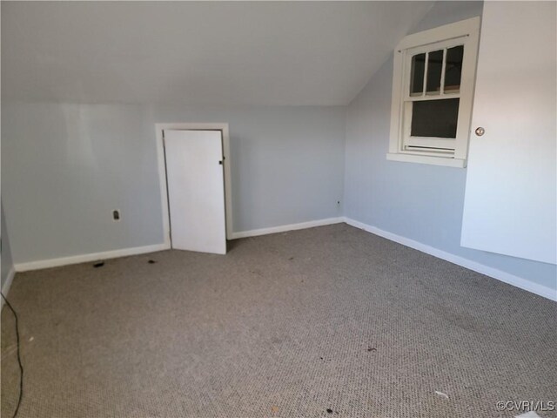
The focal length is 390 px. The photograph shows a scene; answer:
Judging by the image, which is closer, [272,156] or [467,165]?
[467,165]

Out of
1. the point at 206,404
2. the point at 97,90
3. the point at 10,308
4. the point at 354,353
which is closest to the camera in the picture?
the point at 206,404

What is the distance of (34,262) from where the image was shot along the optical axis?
3258 millimetres

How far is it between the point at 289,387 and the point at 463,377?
33.4 inches

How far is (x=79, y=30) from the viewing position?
2.46 meters

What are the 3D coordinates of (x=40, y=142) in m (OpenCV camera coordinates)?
(-1.90, -0.53, 3.10)

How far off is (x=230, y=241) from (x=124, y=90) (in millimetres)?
1675

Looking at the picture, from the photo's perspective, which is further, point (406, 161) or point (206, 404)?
point (406, 161)

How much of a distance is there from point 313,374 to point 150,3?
235 centimetres

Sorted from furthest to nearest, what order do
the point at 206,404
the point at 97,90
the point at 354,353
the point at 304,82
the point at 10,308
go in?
the point at 304,82 > the point at 97,90 > the point at 10,308 > the point at 354,353 > the point at 206,404

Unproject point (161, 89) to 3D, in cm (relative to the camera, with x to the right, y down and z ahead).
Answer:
(-97, -100, 323)

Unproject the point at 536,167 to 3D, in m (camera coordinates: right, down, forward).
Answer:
(1.63, -0.26, 2.46)

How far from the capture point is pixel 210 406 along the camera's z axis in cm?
173

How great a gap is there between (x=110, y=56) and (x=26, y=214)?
58.2 inches

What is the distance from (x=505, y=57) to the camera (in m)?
2.52

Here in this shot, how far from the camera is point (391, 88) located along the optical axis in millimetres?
3664

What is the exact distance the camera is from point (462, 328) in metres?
2.31

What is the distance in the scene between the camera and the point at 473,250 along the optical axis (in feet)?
10.2

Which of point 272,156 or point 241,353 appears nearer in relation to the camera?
point 241,353

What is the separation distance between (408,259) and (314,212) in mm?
1302

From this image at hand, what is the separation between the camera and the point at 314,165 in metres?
4.25

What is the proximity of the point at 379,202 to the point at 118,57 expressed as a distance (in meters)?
2.70

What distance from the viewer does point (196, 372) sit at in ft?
6.41
